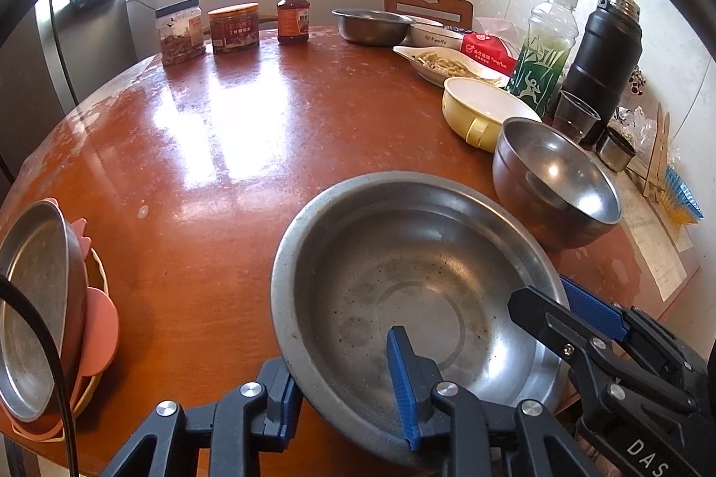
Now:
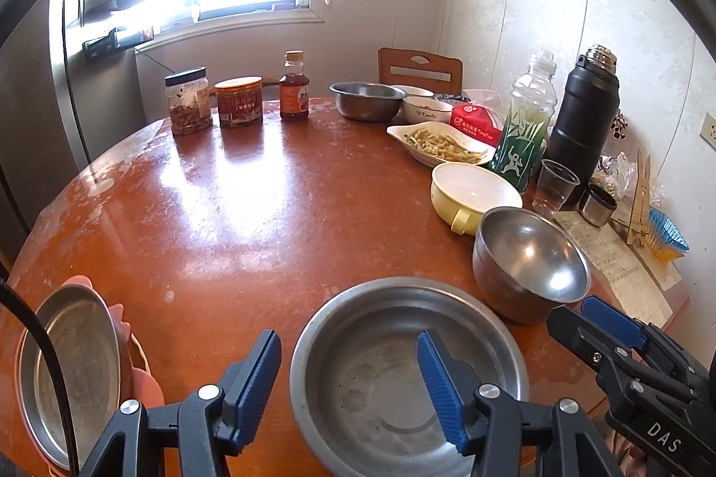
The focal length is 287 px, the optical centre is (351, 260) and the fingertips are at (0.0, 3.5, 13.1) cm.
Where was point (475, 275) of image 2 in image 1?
[497, 187]
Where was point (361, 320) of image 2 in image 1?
[361, 222]
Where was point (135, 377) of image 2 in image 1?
[89, 297]
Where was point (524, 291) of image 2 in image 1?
[560, 203]
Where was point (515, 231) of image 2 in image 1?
[539, 145]
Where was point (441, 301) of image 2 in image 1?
[461, 204]
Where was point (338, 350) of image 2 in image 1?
[333, 262]
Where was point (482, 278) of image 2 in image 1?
[506, 188]
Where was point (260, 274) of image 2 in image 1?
[246, 181]
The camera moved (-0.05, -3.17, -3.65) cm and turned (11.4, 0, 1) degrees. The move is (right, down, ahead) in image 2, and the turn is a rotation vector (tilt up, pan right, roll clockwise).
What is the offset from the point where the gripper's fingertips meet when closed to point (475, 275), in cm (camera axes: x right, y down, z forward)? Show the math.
Match in image 1: (497, 187)
Lens distortion: too large to triangulate
Estimated depth: about 22.9 cm
Right of the camera: about 10.6 cm
Down from the camera: about 1.2 cm
Offset = (right, down, depth) - fingertips = (10.6, 1.2, 22.9) - (0.0, 3.5, 13.1) = (10.6, -2.3, 9.8) cm
Is that point where the fingertips would close? no
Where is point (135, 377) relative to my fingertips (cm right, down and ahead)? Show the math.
Match in image 1: (89, 297)
Lens distortion: too large to triangulate
Estimated depth: about 13.4 cm
Right of the camera: about -13.9 cm
Down from the camera: about 7.5 cm
Offset = (right, down, depth) - fingertips = (-13.9, 7.5, 13.4) - (0.0, 3.5, 13.1) = (-13.9, 4.0, 0.3) cm
Is that point where the fingertips would close? no
